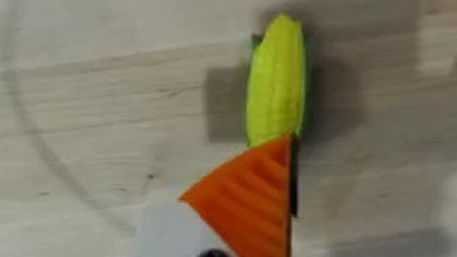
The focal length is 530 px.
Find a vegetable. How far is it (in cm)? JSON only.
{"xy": [275, 81], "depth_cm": 28.2}
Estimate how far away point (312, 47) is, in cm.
31.1
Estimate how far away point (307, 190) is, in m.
0.333
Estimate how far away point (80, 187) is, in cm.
33.0
